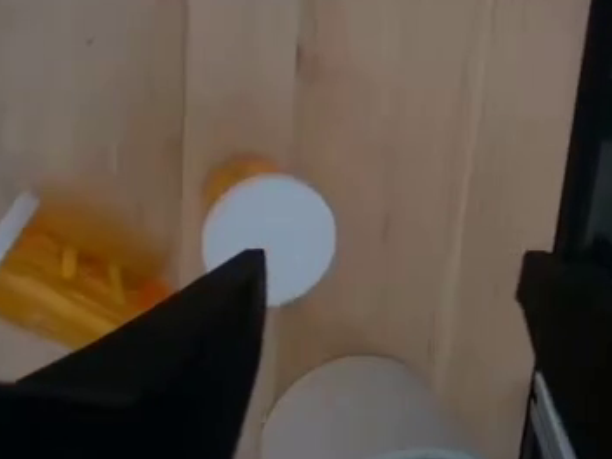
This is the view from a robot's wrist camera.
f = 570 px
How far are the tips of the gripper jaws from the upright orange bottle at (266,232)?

I estimate 8.5 centimeters.

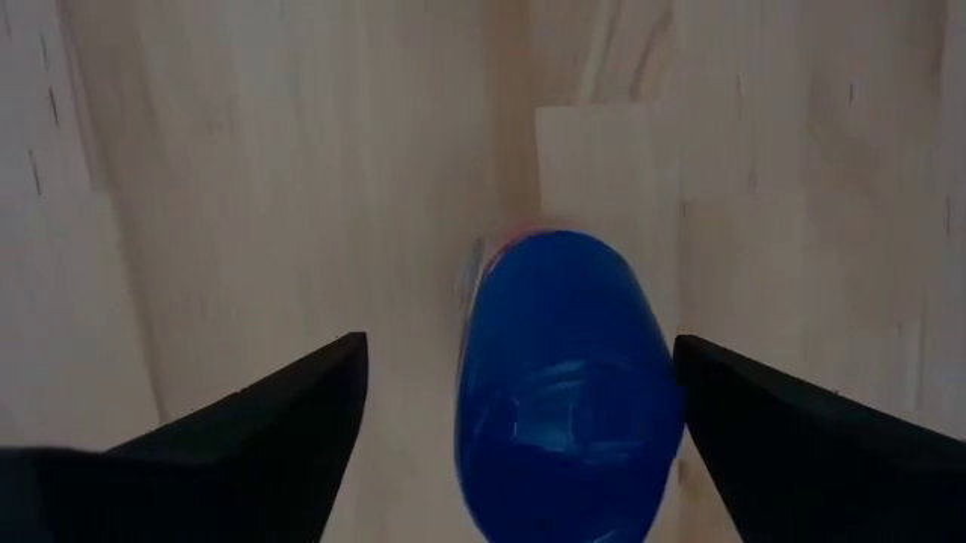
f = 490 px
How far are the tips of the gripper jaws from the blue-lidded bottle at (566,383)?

I estimate 3.0 centimeters.

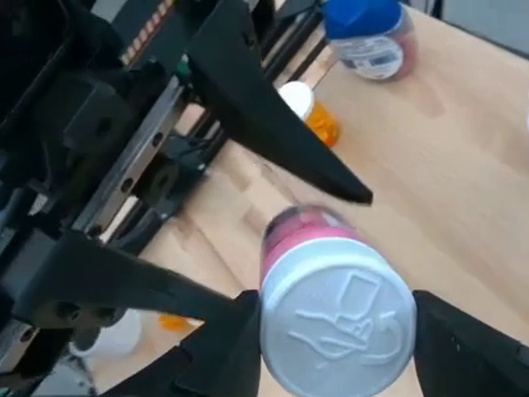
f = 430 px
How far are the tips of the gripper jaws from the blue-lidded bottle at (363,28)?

I estimate 30.7 centimeters.

